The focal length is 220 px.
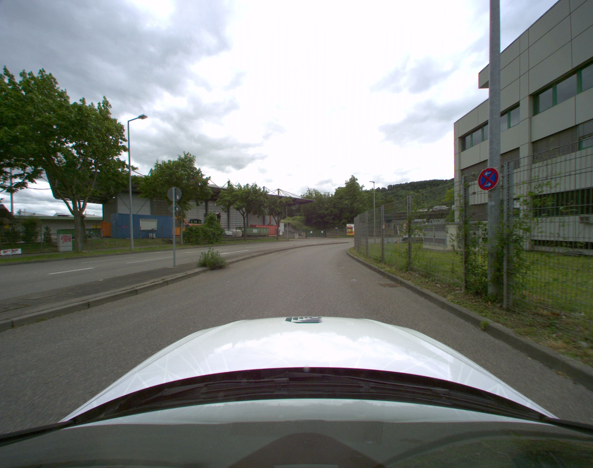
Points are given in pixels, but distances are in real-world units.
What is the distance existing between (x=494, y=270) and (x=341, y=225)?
56.5m

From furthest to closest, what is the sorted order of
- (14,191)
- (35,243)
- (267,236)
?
(267,236) → (35,243) → (14,191)

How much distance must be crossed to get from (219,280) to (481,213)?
25.3m

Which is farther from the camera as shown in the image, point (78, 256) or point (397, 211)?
point (78, 256)

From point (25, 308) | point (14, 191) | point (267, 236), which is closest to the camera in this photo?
point (25, 308)

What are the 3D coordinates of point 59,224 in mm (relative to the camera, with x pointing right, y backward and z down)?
(-72303, -66503, -2429)

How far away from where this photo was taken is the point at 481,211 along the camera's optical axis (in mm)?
21786

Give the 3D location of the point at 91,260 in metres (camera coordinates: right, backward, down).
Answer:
(-13.23, -14.05, 1.72)

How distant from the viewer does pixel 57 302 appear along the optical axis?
4.47 meters

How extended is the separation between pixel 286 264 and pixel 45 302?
7.67 metres

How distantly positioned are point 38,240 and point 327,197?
190 feet

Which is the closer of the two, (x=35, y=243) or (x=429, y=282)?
(x=429, y=282)

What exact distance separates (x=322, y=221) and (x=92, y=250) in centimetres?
5395

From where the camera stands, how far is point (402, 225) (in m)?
7.65

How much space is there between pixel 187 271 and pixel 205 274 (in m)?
0.64

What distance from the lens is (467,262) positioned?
15.0 feet

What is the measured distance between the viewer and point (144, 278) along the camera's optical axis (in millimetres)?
6673

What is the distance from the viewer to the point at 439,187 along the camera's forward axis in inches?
219

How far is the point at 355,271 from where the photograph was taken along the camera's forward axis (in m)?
8.56

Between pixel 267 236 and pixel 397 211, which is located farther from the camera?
pixel 267 236

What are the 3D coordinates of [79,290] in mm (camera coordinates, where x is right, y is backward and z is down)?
(-5527, -5549, 1420)

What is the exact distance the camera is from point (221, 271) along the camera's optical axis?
885 cm

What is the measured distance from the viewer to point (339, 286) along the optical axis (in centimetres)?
631
